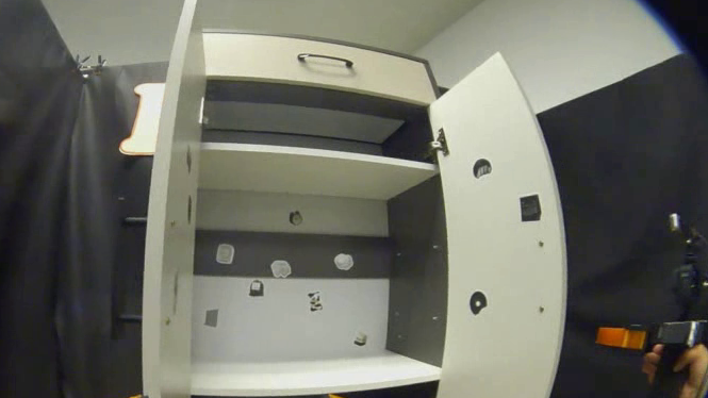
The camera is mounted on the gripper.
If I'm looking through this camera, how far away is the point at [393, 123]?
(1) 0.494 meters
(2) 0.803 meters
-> (2)
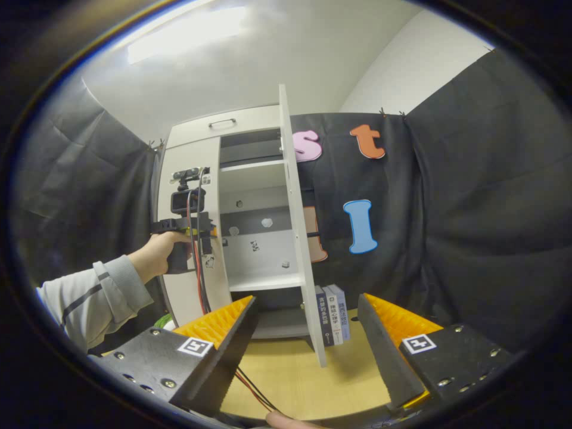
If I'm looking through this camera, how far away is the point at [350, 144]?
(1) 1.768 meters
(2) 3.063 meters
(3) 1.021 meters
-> (3)
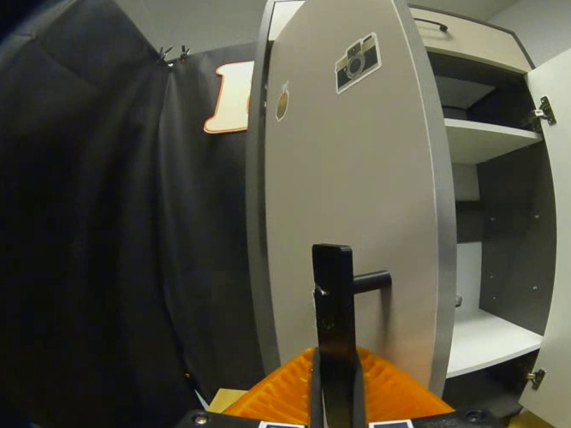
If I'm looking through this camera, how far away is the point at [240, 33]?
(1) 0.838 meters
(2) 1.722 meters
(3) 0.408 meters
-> (1)
